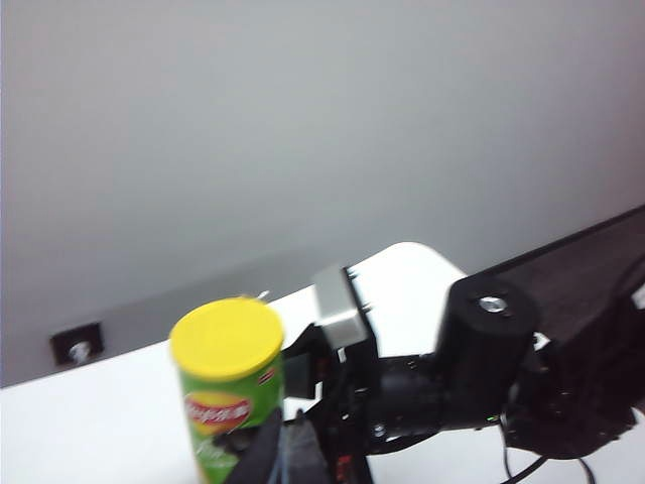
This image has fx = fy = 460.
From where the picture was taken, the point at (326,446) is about 28.9 centimetres away.
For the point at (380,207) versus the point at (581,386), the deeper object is the point at (380,207).
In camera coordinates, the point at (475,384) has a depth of 29.4 centimetres.
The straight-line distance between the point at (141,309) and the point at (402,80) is 71.6 centimetres.
